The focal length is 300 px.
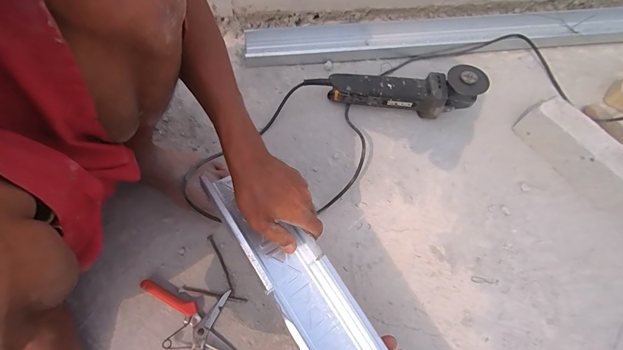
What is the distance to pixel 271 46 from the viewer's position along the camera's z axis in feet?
2.167

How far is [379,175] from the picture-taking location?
0.553m

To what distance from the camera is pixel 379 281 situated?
468mm

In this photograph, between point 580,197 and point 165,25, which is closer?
point 165,25

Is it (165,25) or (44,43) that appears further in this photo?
(165,25)

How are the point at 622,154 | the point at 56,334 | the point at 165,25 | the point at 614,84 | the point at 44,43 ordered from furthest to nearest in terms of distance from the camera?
the point at 614,84, the point at 622,154, the point at 56,334, the point at 165,25, the point at 44,43

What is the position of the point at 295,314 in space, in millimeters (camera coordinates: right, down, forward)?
(-19, 160, 348)

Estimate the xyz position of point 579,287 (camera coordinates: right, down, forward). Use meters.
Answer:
(0.419, 0.175, 0.475)

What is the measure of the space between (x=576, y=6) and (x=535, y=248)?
66.1 cm

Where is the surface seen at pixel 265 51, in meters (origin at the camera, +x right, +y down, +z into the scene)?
(-0.099, -0.269, 0.660)

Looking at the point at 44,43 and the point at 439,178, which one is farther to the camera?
the point at 439,178

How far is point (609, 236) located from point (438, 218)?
0.298 m

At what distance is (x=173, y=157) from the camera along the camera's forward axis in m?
0.492

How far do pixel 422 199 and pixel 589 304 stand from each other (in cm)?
28.8

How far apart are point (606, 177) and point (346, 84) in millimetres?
459

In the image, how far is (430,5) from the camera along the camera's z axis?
0.719 meters

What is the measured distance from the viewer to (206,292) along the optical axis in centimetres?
45.0

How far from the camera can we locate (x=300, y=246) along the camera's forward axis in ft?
1.257

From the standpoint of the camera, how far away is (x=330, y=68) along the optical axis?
66.2cm

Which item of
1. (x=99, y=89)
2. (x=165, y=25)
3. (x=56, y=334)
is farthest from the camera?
(x=56, y=334)

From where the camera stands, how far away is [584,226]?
523 mm

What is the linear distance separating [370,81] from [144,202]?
1.502ft

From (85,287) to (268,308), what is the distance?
269 mm
